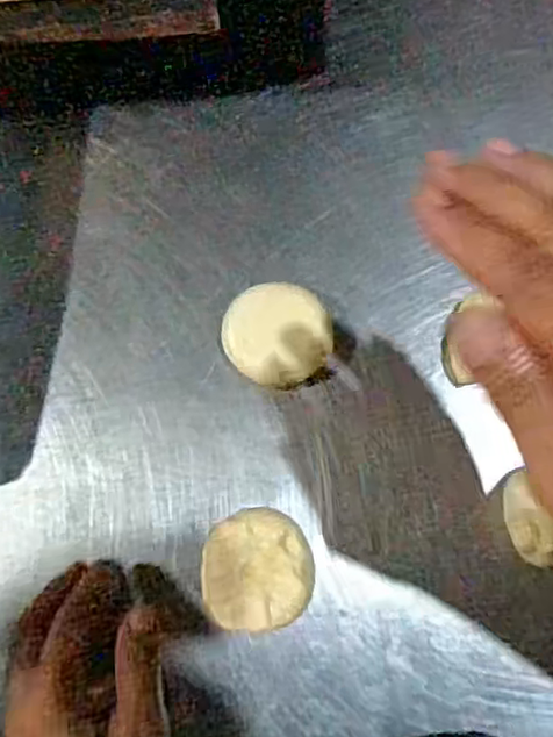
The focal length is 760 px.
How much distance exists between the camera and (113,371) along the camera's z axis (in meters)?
0.494

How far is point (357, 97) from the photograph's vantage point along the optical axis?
0.526m

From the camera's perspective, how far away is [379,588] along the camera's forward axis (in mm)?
452

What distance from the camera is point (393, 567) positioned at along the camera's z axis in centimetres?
45.4

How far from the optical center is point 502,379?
222 millimetres

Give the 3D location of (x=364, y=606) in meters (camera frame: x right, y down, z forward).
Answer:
(0.050, 0.133, 0.451)

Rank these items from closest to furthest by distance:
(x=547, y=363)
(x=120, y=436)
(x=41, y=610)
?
(x=547, y=363) → (x=41, y=610) → (x=120, y=436)

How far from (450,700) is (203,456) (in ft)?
0.627

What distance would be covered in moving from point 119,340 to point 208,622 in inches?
7.06

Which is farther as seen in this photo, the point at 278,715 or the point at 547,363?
the point at 278,715

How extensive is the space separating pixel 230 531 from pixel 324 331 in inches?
5.03

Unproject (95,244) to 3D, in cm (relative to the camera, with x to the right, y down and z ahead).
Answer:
(-12.3, -8.4, 51.3)

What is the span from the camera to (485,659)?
0.441m

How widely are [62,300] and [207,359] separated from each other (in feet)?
0.351

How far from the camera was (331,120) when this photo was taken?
525 millimetres

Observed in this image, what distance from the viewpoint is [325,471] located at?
1.519 feet

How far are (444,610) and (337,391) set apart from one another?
13.7 cm

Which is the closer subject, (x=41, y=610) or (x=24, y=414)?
(x=41, y=610)

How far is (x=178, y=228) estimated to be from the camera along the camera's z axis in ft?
1.696

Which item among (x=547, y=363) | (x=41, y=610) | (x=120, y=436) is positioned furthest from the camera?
(x=120, y=436)

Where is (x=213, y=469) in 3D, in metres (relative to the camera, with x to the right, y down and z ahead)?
(-0.038, 0.060, 0.474)

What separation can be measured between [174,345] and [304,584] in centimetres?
16.6
